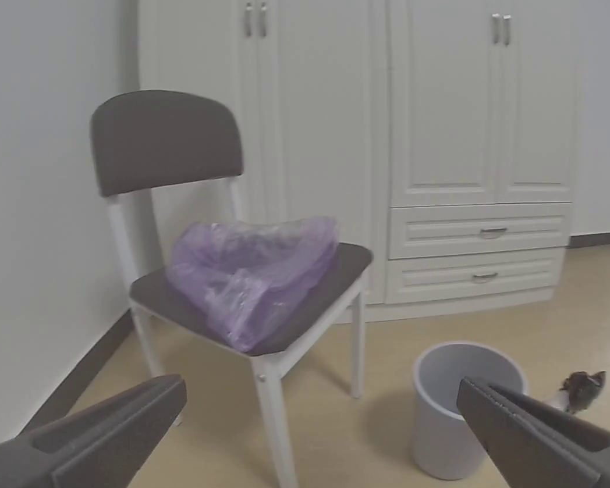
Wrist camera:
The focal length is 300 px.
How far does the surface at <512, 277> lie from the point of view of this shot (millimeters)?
1043 millimeters.
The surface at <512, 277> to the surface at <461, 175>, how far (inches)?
19.3 inches.
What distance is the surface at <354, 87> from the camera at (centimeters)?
83.4 centimeters.
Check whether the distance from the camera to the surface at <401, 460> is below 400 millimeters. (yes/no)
No.
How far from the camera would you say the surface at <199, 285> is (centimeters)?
40.6 centimeters.
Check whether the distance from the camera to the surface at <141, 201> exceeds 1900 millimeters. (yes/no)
No.
